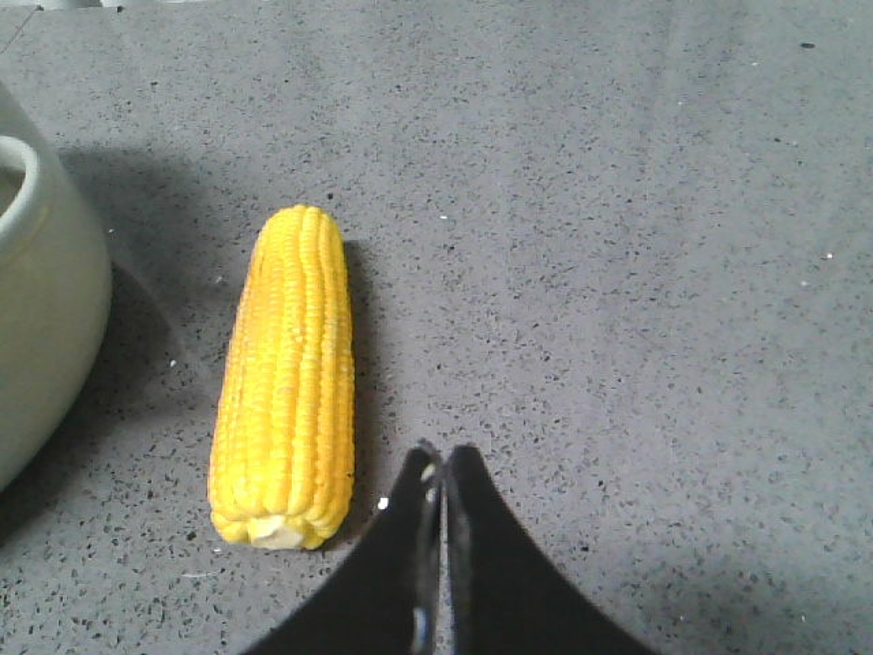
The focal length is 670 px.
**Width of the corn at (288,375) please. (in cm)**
4.9

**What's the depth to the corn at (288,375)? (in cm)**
24.8

